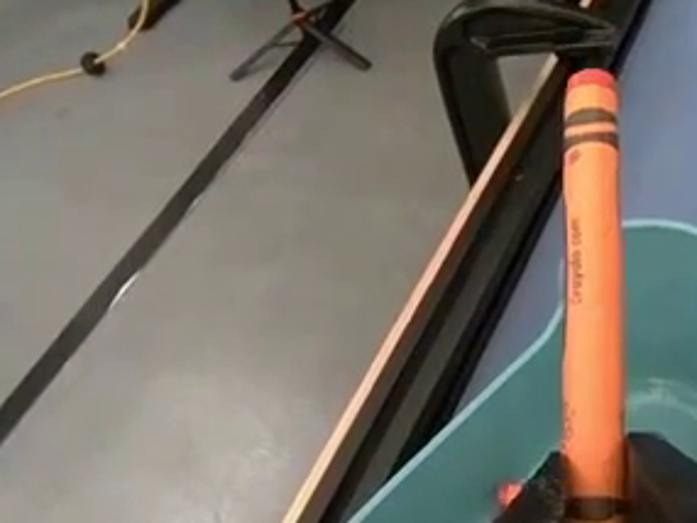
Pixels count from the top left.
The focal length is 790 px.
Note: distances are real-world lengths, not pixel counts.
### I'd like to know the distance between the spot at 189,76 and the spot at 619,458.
Approximately 224.7 cm

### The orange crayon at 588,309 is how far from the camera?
Approximately 10.0 cm

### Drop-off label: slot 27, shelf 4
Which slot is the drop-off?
Slot 27

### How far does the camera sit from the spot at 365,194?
Approximately 167.8 cm

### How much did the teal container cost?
I can't tell its price from the photo.

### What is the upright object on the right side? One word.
Crayon

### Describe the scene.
An orange crayon with a red end is held upright by a dark gripper over a teal container on a blue surface. Beyond the edge of that surface is a grey floor with a long dark stripe across it. A black clamp-like object is at the top, and a yellow cord lies at the upper left.

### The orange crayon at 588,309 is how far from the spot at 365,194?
Approximately 158.5 cm

